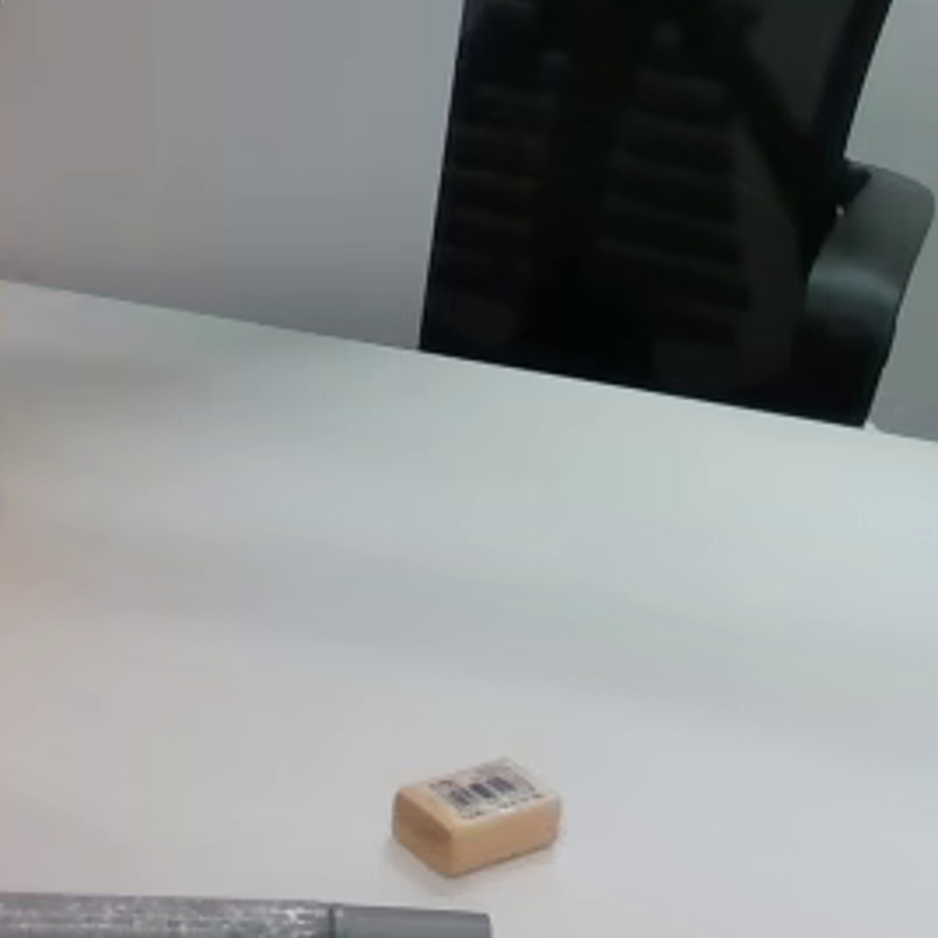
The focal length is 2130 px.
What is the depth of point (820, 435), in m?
0.783
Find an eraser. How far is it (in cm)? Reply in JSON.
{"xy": [477, 820], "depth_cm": 46.0}
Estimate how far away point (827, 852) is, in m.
0.495
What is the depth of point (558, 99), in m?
1.758
